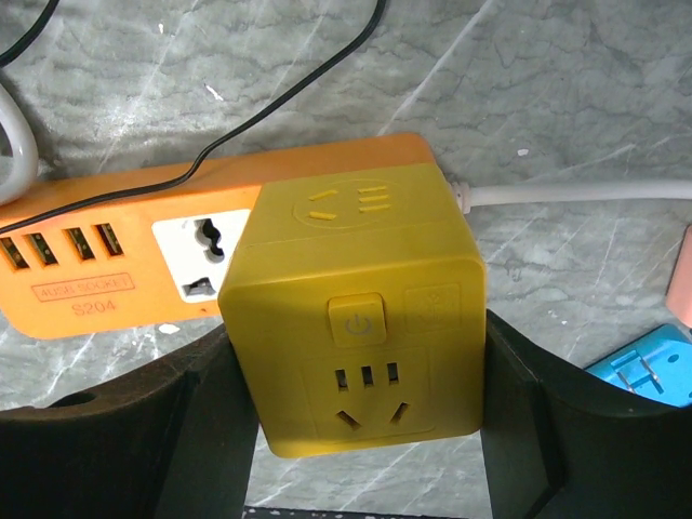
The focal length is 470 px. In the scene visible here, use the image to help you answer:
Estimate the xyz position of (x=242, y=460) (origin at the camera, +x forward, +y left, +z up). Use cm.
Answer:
(11.9, 2.5, -4.9)

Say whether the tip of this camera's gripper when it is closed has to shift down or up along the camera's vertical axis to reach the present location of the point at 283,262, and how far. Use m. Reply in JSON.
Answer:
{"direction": "up", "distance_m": 0.017}

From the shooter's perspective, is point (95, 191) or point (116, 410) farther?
point (95, 191)

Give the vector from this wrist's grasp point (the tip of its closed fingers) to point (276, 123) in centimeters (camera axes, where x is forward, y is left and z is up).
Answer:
(2.4, 3.4, 6.7)

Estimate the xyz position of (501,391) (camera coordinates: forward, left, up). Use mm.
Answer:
(102, -35, -30)

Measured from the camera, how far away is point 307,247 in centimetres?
11.0

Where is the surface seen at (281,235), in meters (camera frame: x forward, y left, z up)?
(0.116, 0.015, 0.006)

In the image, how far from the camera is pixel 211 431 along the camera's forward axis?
3.87 inches

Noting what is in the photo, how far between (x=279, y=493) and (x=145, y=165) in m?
0.212

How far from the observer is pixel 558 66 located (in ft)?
0.535

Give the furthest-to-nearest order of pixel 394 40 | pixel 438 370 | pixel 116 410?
pixel 394 40 → pixel 438 370 → pixel 116 410

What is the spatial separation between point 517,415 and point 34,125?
0.182m

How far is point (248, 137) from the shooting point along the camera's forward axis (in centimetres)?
17.6

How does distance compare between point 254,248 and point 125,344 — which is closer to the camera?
point 254,248

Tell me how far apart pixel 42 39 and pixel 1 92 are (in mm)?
22

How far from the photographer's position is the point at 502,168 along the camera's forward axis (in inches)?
7.23

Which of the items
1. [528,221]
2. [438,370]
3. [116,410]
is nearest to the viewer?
[116,410]

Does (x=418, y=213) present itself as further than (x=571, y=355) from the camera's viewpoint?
No

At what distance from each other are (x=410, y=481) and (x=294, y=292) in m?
0.237

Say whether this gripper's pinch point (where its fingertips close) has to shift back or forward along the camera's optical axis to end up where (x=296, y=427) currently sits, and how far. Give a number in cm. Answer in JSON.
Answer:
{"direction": "back", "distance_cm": 2.8}

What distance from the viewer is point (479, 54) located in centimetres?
16.1

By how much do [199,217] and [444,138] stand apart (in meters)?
0.093

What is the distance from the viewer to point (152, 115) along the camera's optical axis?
0.171 metres

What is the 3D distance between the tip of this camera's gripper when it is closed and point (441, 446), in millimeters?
163

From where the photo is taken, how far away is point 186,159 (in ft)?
0.590

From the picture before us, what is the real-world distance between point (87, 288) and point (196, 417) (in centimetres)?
10.3

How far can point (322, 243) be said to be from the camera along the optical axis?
4.30 inches
